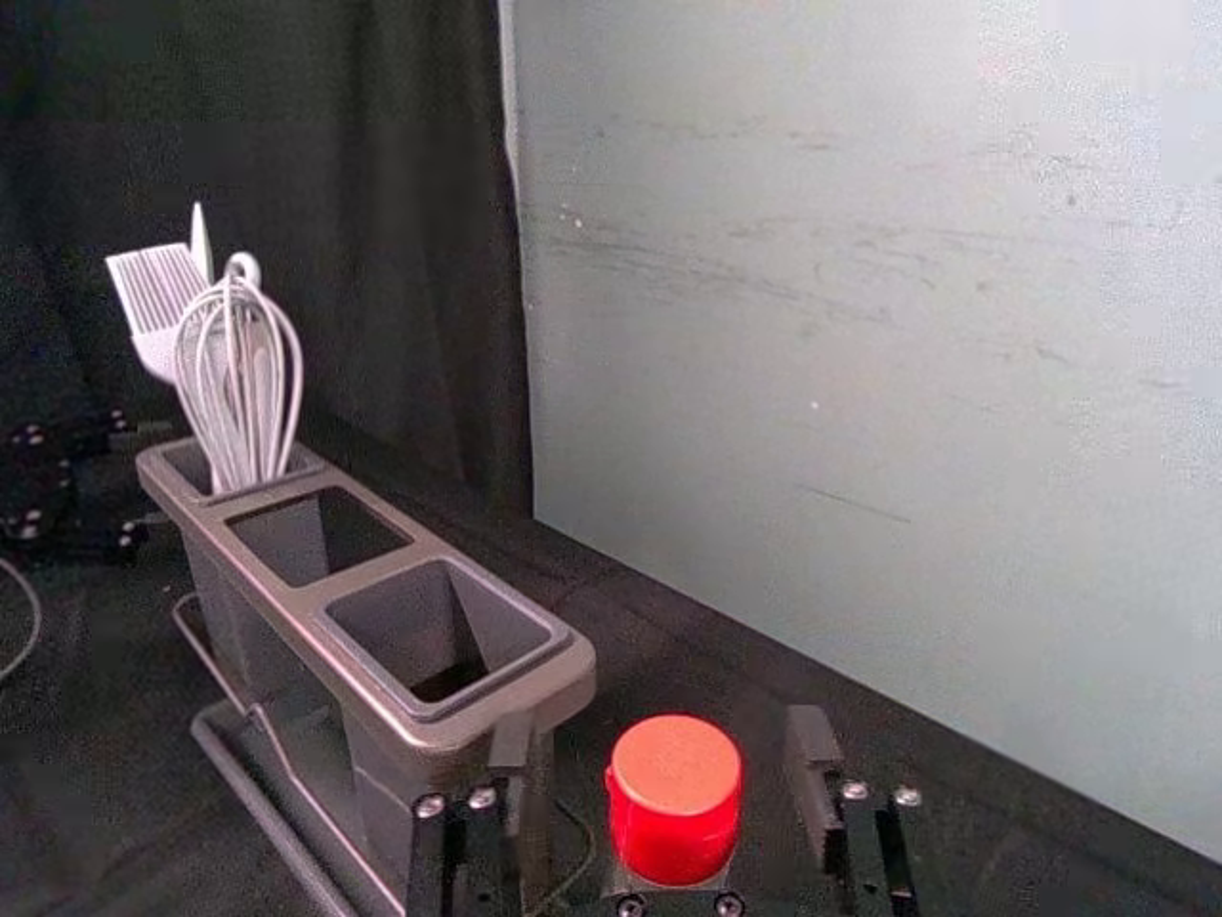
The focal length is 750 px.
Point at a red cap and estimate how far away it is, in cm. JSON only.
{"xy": [676, 768], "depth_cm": 16.3}
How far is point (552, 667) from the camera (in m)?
0.21
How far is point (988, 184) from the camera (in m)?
0.58
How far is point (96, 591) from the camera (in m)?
0.50
